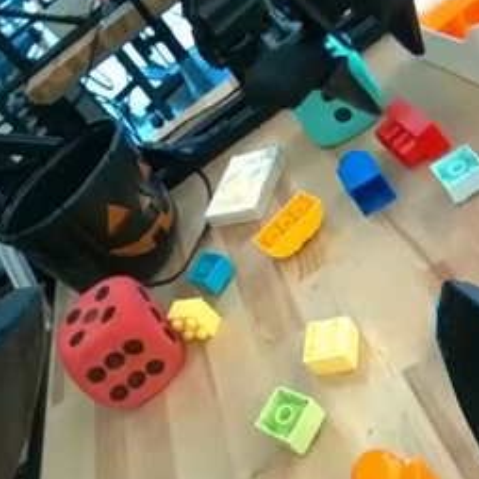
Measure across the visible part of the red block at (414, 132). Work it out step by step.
Physical span: about 3.8 cm
Edges: (396, 155), (426, 119)
Span in the image = sqrt((426 - 396)^2 + (155 - 119)^2) = 47 px
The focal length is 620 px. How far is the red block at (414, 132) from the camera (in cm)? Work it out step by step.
Distance = focal length * physical span / span in the image = 620 * 3.8 / 47 = 50.1 cm
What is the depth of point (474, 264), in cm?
41.8
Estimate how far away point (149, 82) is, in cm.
330.8
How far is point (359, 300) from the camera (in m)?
0.459
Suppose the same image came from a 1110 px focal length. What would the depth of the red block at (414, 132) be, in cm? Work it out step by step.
Distance = focal length * physical span / span in the image = 1110 * 3.8 / 47 = 89.7 cm
